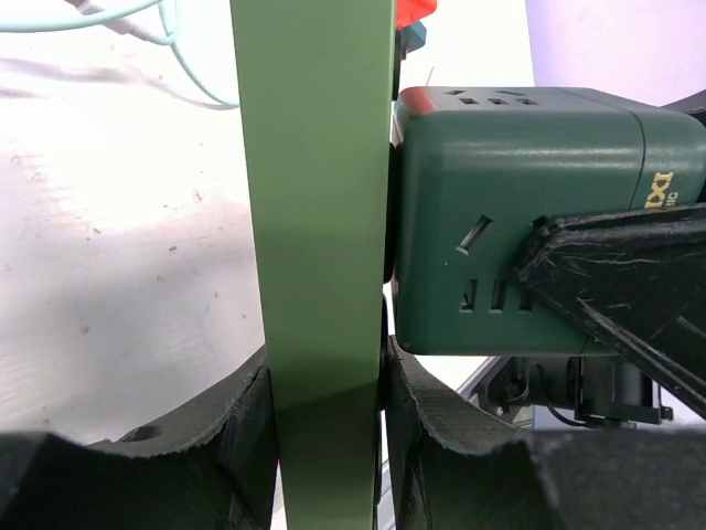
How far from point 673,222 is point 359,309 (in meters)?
0.063

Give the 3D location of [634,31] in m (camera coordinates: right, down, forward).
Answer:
(0.388, -0.334, 0.600)

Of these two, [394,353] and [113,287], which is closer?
[394,353]

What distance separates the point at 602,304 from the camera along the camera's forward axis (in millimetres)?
82

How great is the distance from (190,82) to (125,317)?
118 mm

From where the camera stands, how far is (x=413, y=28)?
32.5 centimetres

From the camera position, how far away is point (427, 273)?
0.088 m

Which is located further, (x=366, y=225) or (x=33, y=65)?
(x=33, y=65)

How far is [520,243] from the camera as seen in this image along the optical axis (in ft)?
0.274

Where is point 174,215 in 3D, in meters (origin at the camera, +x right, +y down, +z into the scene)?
(-0.088, -0.025, 0.202)

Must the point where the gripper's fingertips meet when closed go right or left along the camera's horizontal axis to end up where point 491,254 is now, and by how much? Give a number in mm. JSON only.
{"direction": "right", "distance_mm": 34}

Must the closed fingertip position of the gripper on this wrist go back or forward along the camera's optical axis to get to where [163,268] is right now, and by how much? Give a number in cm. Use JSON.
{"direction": "forward", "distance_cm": 4.9}

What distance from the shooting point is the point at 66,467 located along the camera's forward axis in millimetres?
38

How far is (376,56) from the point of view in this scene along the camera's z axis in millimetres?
77

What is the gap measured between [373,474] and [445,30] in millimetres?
431

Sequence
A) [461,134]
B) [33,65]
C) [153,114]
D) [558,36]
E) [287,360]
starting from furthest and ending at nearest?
[558,36]
[153,114]
[33,65]
[287,360]
[461,134]

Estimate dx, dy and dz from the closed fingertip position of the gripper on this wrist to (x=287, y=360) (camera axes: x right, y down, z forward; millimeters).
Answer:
(-10, -2, -43)

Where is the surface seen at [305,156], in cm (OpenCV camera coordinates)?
(-1.1, -2.2, 8.4)

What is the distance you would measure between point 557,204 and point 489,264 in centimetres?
1.7

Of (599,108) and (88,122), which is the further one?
(88,122)

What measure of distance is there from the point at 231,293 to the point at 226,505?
162 mm

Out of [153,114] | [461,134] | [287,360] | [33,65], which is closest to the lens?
[461,134]

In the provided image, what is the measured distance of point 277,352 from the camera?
0.104 metres

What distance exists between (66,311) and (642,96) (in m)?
0.736

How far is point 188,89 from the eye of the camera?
0.210 m

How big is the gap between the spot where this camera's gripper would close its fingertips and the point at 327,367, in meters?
0.042

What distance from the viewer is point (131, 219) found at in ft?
0.615
